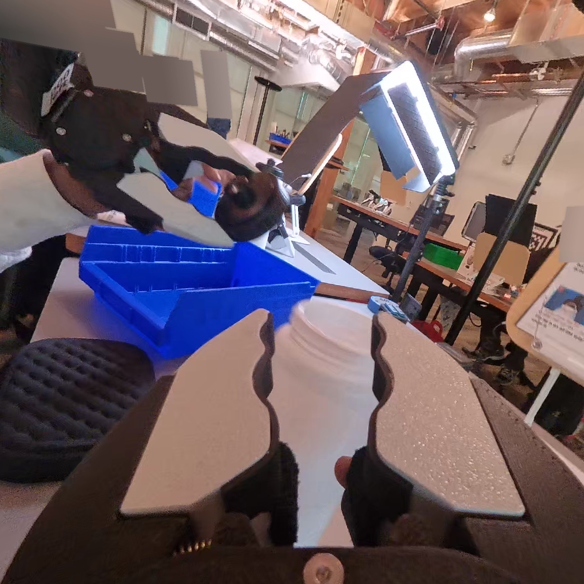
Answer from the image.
Q1. I'd like to know the distance between the lid at x=249, y=206 and the blue bin at x=196, y=295. Tell me briefly.
A1. 15.8 cm

Q2. what's the real distance the spot at x=289, y=233 to the spot at x=114, y=500
Tell me briefly.
A2. The distance is about 126.5 cm.

Q3. Guess how far the spot at x=21, y=133 is from the lens. Tell me briefly.
A3. I'd say 76.6 cm.

Q4. What is the range offset of the blue bin at x=196, y=295 behind the lid at x=249, y=206? Tell me briefly.
A4. By about 11.6 cm.

Q5. Which is further off, the spot at x=243, y=237 or the spot at x=383, y=32? Tell me briefly.
A5. The spot at x=383, y=32 is farther.

Q6. depth from camera for the spot at x=289, y=233
Tell me briefly.
A6. Somewhere near 130.4 cm.

